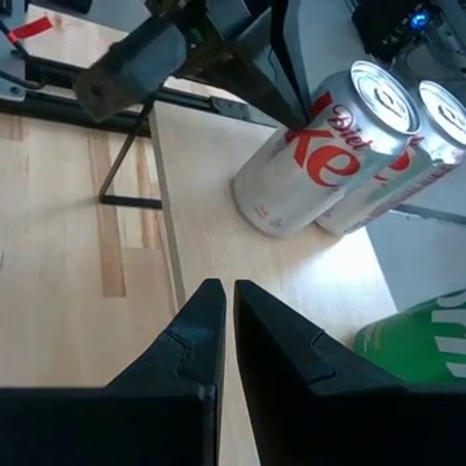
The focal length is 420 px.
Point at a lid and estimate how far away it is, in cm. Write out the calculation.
Position in the image: (385, 96)
Endpoints: (353, 65), (418, 130)
Size in pixels = sqrt((418 - 353)^2 + (130 - 65)^2) = 92 px
True size ≈ 5.5 cm
Distance from the camera = focal length * true size / size in pixels = 420 * 5.5 / 92 = 25.1 cm
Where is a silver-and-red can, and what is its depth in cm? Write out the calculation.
Position in the image: (319, 161)
Endpoints: (255, 225), (396, 83)
Size in pixels = sqrt((396 - 255)^2 + (225 - 83)^2) = 200 px
True size ≈ 12.8 cm
Distance from the camera = focal length * true size / size in pixels = 420 * 12.8 / 200 = 26.9 cm
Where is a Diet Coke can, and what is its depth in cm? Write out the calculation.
Position in the image: (448, 137)
Endpoints: (364, 225), (457, 101)
Size in pixels = sqrt((457 - 364)^2 + (225 - 101)^2) = 155 px
True size ≈ 10.6 cm
Distance from the camera = focal length * true size / size in pixels = 420 * 10.6 / 155 = 28.7 cm
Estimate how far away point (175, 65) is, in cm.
17.0
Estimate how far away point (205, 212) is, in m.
0.30
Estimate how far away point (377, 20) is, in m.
2.96
